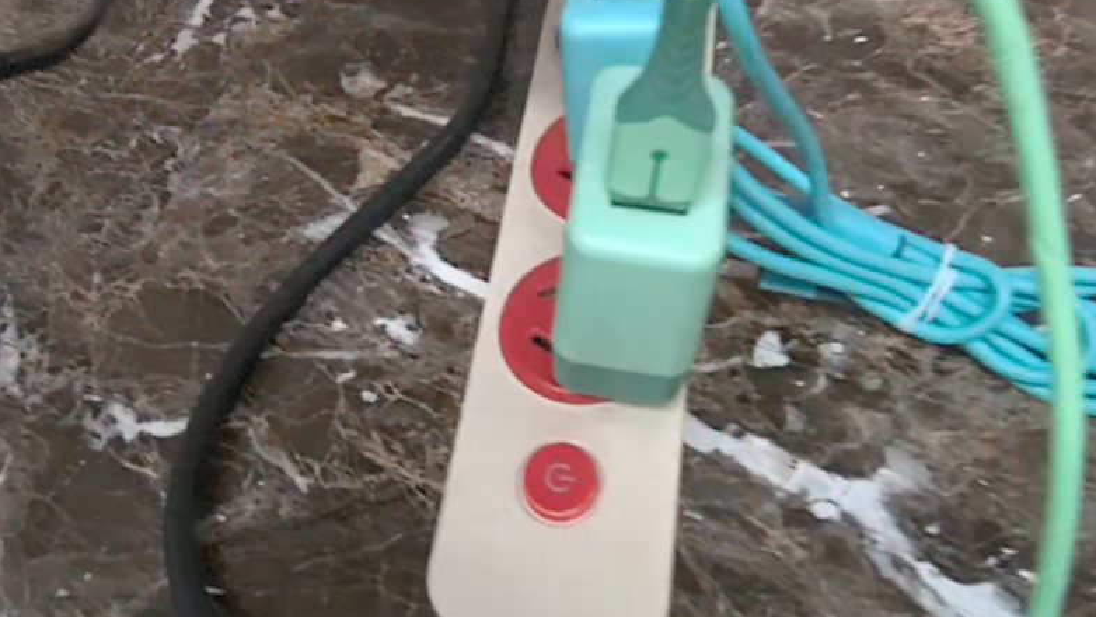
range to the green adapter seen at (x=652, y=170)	145 mm
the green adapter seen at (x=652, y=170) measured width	25 mm
